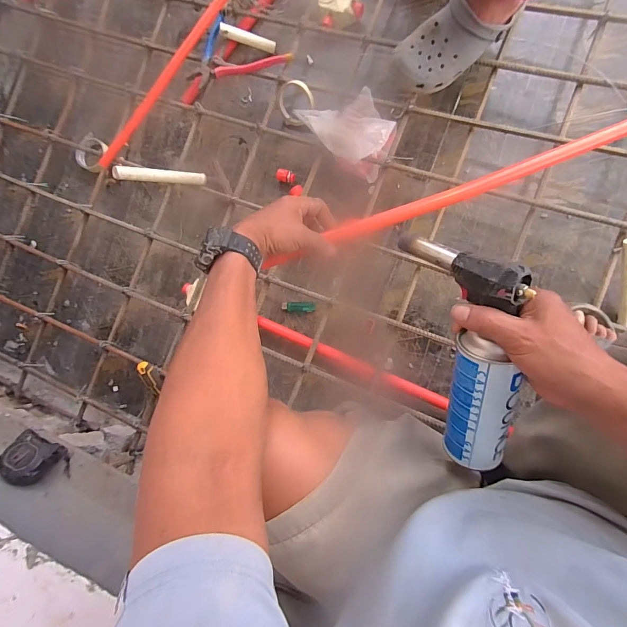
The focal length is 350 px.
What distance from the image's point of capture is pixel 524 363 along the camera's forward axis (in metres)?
0.300

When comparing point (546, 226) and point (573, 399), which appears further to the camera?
point (546, 226)

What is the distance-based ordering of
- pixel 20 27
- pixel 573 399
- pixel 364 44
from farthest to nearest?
pixel 20 27 > pixel 364 44 > pixel 573 399

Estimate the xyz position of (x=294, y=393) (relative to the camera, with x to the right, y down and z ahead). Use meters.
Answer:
(-0.042, 0.173, 0.747)

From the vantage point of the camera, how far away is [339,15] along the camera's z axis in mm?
810

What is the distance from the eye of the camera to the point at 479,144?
2.523 feet

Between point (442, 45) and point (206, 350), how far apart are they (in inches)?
29.95

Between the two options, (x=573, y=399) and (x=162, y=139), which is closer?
(x=573, y=399)

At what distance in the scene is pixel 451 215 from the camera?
2.511ft

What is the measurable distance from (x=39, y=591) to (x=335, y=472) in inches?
13.27

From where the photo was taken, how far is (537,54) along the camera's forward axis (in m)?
0.765

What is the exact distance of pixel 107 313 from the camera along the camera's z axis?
899 millimetres

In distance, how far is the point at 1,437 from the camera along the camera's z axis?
67.4 cm

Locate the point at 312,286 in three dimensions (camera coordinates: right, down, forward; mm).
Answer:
(-2, -64, 826)

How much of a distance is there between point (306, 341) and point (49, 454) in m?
0.523

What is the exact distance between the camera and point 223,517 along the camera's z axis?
22.3 centimetres

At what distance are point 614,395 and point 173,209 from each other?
0.911 m

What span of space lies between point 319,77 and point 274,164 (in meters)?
0.282

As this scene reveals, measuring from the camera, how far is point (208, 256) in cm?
38.1

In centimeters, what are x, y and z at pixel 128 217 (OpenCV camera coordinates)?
(-49.1, -25.6, 92.4)

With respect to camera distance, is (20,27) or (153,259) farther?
(20,27)

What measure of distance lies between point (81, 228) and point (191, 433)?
865 millimetres

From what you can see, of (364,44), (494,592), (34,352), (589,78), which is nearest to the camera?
(494,592)
